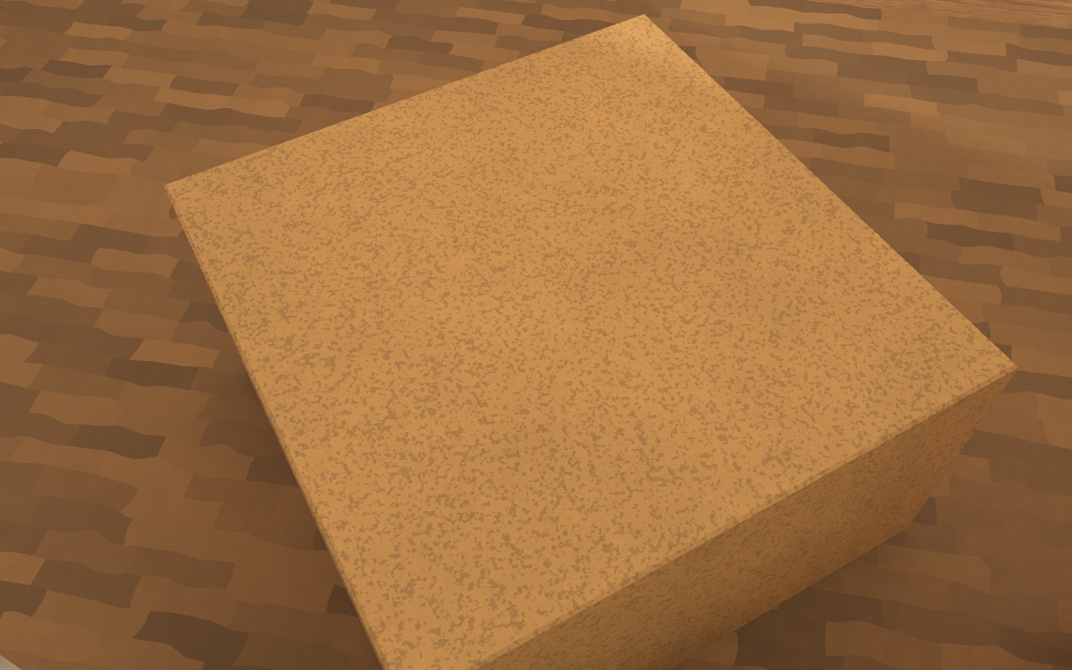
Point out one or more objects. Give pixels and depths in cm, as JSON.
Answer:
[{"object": "box", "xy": [580, 359], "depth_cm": 20.3}]

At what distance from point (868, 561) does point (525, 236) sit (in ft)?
0.429

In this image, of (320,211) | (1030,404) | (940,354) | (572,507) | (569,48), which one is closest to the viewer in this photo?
(572,507)

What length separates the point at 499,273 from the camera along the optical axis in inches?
8.59

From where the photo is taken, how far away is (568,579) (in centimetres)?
17.4

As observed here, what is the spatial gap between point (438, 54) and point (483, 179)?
17.9cm

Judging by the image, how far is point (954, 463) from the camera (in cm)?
27.7

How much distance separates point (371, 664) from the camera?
0.244m

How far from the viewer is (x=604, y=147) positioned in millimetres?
243

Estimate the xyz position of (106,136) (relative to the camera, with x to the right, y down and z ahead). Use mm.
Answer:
(-166, -77, 367)

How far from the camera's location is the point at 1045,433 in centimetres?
28.3

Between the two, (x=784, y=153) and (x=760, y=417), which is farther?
(x=784, y=153)

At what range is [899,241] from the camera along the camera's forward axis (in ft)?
1.081

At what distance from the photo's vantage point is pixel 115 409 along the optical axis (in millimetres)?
291

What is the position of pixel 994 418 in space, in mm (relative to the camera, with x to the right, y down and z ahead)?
(138, 25, 286)

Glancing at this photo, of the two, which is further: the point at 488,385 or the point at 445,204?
the point at 445,204

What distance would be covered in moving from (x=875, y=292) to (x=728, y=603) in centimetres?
7.9

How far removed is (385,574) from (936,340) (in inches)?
4.96
